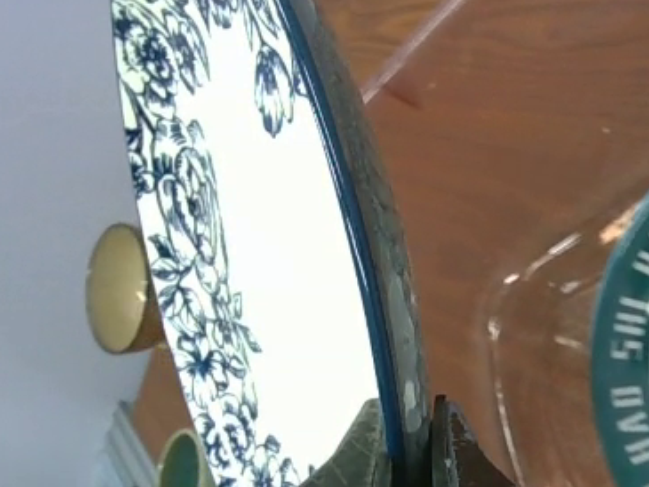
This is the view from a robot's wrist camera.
Less than 100 cm from the camera: is that where pixel (x=189, y=475) is? Yep.
Less than 62 cm from the camera: is that where pixel (x=603, y=167) is? Yep.
Less than 200 cm from the camera: is that where pixel (x=18, y=162) is? Yep.
Less than 40 cm from the camera: is that where pixel (x=159, y=411) is? Nope.
